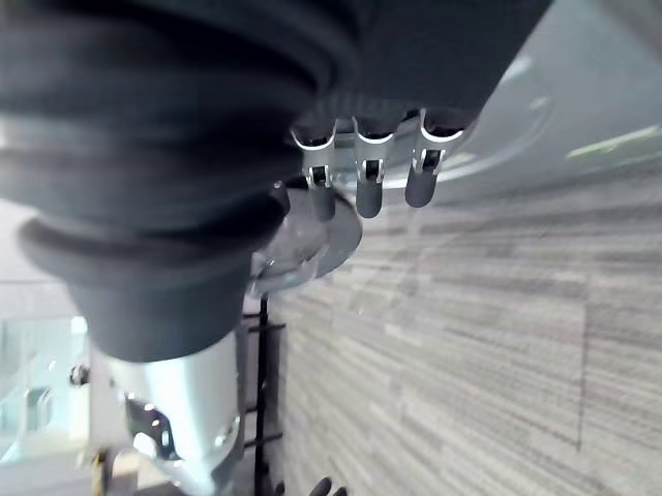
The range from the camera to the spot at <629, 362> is 50 centimetres.
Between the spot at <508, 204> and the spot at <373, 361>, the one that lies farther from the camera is the spot at <373, 361>.
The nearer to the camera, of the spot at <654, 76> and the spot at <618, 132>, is the spot at <654, 76>.
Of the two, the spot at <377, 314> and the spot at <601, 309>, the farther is the spot at <377, 314>.
